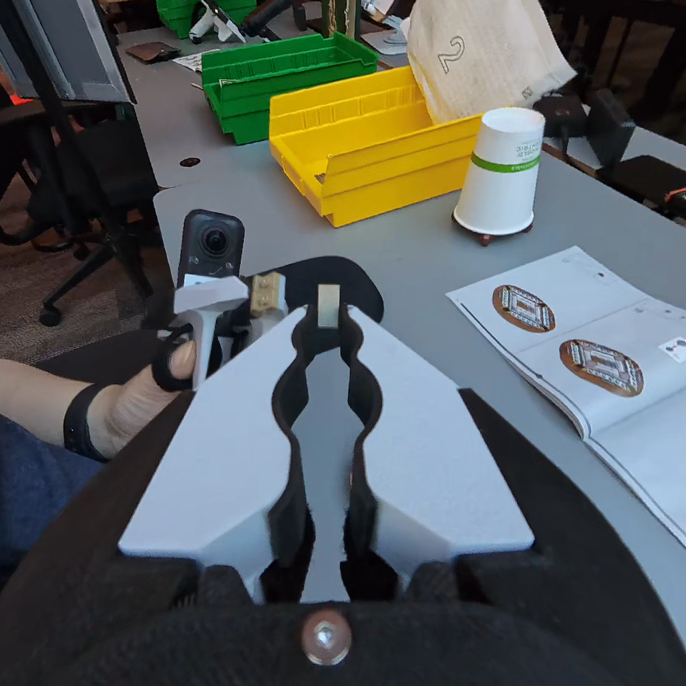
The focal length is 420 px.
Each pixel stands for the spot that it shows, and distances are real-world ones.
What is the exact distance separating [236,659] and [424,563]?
3.1 cm

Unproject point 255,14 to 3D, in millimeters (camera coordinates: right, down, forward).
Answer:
(-182, -674, 857)

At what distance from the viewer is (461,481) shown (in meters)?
0.074

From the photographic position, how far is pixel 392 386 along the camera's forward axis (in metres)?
0.097

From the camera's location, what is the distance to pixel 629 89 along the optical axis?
259.4cm

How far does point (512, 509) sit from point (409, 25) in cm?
75.2

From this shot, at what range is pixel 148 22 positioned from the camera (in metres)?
1.519

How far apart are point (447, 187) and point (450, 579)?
586 mm

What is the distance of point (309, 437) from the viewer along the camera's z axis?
347 millimetres

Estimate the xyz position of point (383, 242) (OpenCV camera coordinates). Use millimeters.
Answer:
(48, -125, 521)

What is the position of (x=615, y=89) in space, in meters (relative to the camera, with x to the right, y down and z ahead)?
(1.658, -1.549, 2.606)

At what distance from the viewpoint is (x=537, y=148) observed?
1.438 feet

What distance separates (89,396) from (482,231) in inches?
17.06

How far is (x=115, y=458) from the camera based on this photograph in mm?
78

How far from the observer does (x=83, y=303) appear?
5.035ft

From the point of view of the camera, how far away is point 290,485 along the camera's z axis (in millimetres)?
73

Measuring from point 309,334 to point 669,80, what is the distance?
293.1cm
